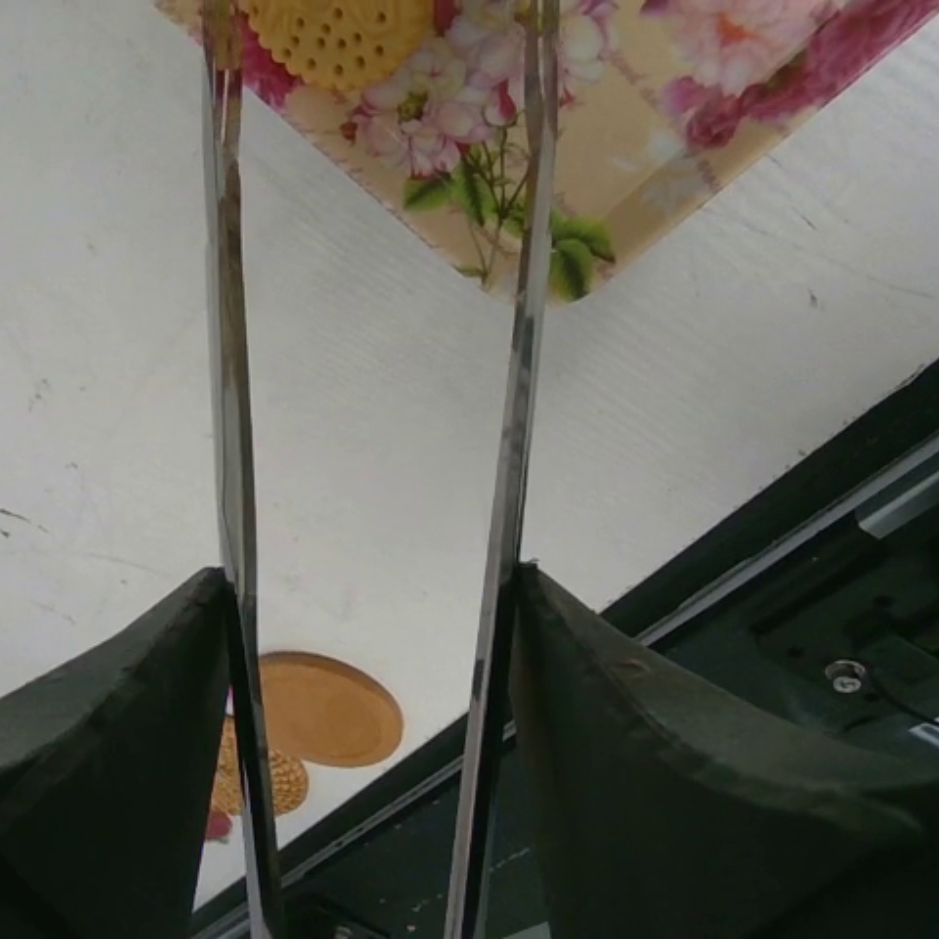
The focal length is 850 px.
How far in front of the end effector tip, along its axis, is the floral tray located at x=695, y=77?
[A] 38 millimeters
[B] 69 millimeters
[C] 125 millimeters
[C]
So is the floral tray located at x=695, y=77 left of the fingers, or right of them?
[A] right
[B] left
[A]
